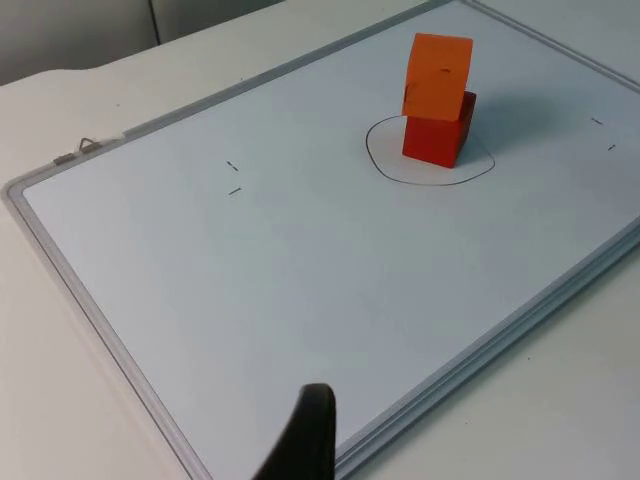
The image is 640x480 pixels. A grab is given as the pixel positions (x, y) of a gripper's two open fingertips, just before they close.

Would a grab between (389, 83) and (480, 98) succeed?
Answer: Yes

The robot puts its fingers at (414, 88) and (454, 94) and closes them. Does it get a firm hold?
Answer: No

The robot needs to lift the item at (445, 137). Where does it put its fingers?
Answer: [[395, 78], [477, 89]]

